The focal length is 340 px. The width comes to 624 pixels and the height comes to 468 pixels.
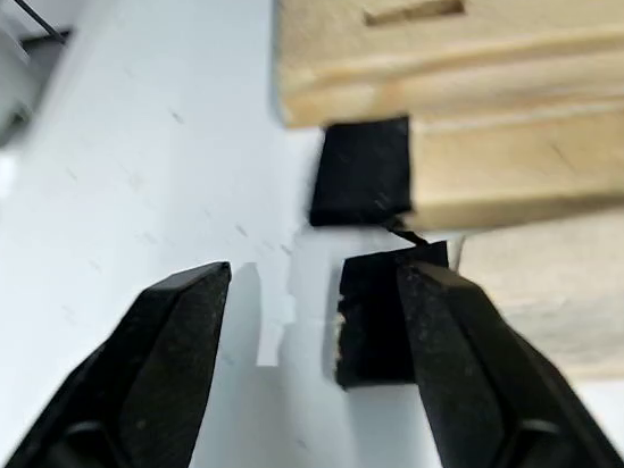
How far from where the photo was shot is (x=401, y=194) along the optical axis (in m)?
0.106

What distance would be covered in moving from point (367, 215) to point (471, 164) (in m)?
0.036

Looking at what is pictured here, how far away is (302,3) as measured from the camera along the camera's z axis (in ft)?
0.466

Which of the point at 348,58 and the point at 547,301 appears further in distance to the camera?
the point at 348,58

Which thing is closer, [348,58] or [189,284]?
[189,284]

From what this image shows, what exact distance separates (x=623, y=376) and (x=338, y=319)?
0.076 m

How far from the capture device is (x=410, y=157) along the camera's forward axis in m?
0.112

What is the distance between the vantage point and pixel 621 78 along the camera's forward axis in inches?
4.28

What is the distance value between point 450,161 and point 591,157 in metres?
0.040

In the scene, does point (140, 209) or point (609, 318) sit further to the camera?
point (140, 209)

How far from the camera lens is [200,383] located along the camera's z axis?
0.080 metres

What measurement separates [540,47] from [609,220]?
6.3 cm

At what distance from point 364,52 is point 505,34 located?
4.6cm

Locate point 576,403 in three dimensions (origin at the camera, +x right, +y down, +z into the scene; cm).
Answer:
(4.3, 2.8, 5.3)

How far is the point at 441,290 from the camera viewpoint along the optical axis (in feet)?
0.235

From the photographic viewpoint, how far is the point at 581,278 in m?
0.080

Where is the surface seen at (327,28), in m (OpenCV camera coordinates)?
(0.006, -0.077, 0.134)

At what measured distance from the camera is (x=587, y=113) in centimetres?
10.7

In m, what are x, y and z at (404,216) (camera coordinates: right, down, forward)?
(0.029, -0.005, 0.107)

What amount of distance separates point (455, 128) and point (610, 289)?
0.211ft

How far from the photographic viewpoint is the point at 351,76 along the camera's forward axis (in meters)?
0.125
